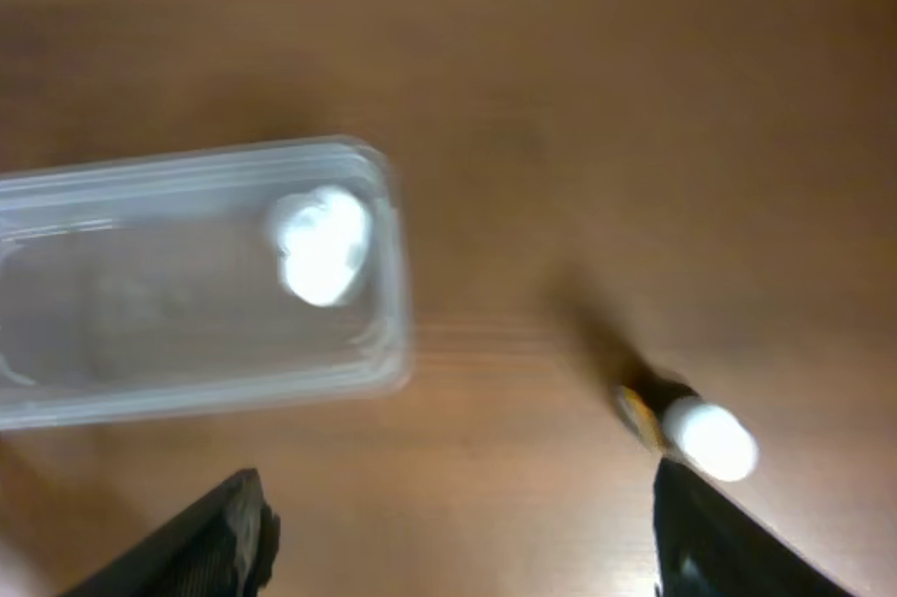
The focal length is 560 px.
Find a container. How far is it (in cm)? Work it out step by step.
Pixel: (100, 303)
Edges: (128, 162), (154, 414)
Size in pixels = √((154 − 128)² + (414 − 162)²) = 253 px
Actual size ≈ 18.2 cm
Depth = focal length × actual size / size in pixels = 560 × 18.2 / 253 = 40.3 cm
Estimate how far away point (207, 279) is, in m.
0.398
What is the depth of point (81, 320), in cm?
39.9
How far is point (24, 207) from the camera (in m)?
0.401
